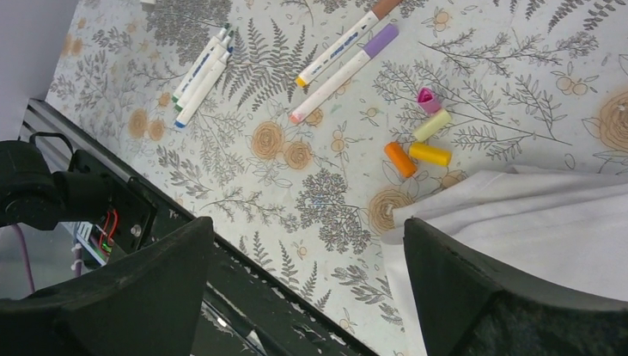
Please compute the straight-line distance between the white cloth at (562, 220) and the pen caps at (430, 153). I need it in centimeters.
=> ~9.7 cm
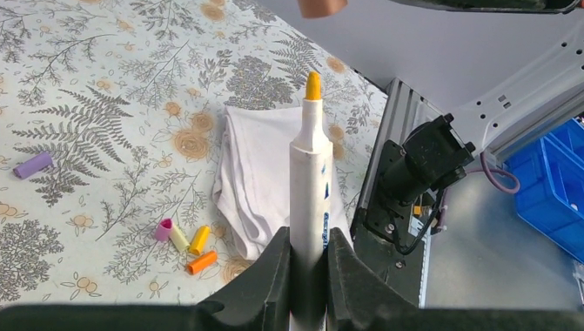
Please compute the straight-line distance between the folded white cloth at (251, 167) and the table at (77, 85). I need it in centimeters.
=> ~21.7 cm
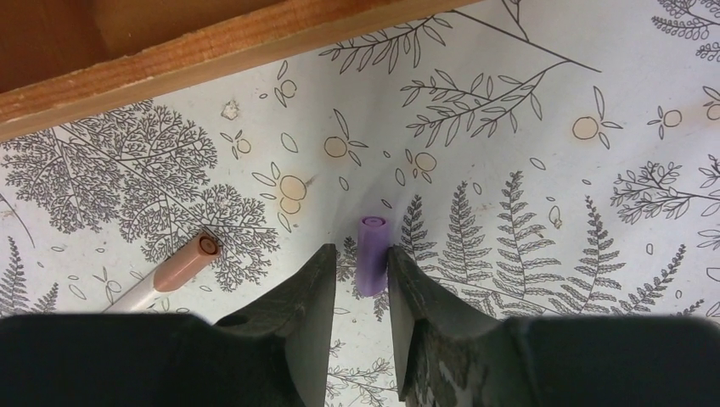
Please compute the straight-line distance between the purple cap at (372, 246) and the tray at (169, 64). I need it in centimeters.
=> ~9.2 cm
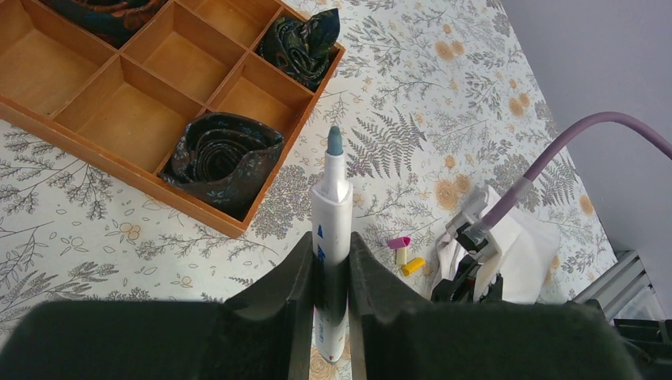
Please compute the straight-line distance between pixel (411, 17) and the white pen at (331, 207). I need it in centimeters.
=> ~57.5 cm
